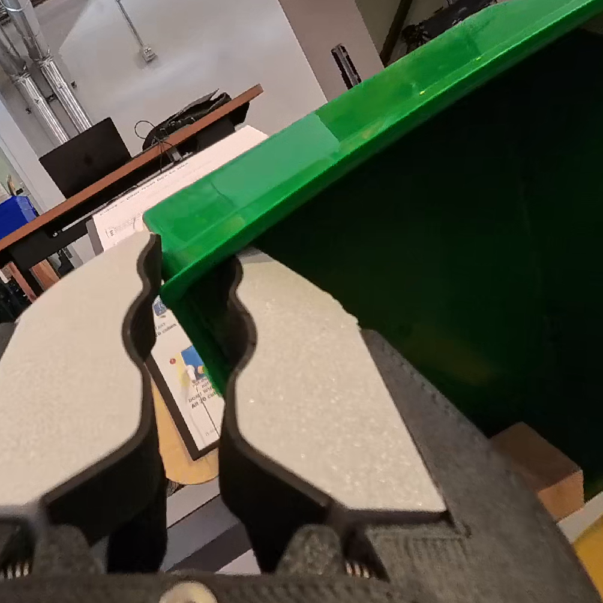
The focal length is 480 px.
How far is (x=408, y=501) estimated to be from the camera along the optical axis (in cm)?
7.0

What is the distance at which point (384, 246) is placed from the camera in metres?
0.247

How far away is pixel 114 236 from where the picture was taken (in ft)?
2.010

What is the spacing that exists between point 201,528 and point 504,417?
0.456 meters

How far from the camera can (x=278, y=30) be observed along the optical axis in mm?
4597

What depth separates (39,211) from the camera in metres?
3.589

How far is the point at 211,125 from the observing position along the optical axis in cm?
170.7

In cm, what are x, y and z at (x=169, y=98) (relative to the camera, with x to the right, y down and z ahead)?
(-125.6, -193.3, 431.0)

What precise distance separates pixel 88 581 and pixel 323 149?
0.117 metres

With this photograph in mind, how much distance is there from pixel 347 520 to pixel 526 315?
0.260m

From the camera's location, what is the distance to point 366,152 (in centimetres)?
12.3

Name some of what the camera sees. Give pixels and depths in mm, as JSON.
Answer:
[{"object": "laptop", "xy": [84, 158], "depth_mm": 1702}, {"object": "stand", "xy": [190, 389], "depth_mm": 483}, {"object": "green box", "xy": [521, 264], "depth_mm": 285}]

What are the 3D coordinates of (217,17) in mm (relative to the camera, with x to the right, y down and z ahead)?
(-806, -2695, 4358)

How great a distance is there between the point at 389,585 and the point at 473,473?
2.2 cm

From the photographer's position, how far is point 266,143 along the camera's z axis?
0.175 metres
